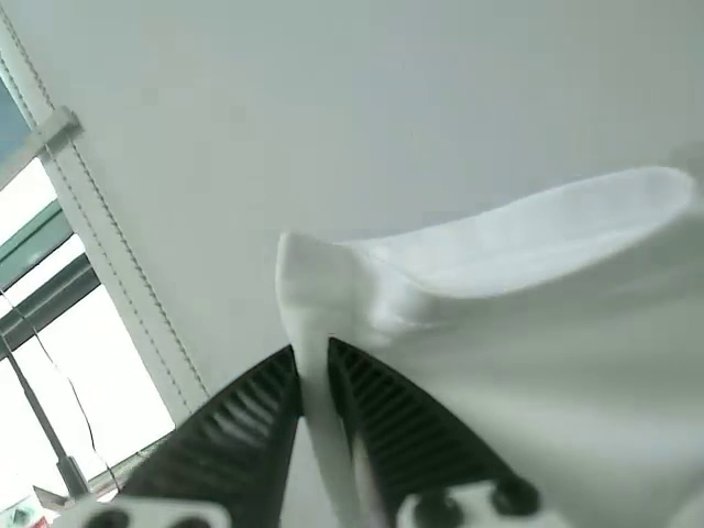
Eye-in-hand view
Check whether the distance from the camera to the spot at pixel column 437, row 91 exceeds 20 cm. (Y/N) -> Y
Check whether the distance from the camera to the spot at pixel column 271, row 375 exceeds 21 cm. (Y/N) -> N
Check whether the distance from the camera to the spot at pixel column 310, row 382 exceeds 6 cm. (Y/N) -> Y
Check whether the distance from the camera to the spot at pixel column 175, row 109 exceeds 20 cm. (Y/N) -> Y
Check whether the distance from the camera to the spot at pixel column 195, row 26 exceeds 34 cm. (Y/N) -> Y
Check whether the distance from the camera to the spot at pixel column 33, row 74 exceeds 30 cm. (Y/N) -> Y
